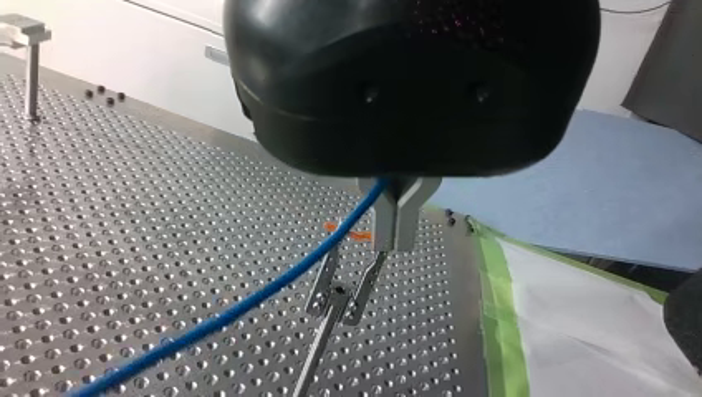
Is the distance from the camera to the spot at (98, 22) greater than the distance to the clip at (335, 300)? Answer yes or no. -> yes
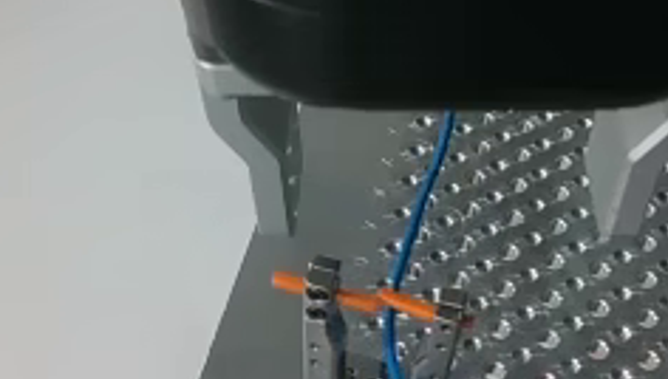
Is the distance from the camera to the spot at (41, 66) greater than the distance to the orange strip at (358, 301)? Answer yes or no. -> yes
